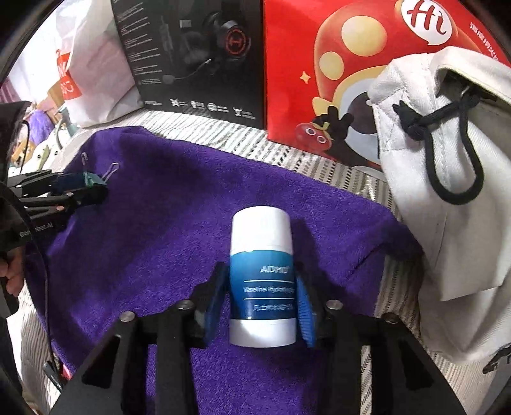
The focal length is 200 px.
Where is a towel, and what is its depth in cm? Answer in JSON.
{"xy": [137, 251], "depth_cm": 13.3}
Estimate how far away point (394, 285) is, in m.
0.12
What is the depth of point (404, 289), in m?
0.12
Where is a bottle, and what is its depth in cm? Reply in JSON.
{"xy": [263, 286], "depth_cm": 8.7}
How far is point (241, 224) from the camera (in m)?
0.11
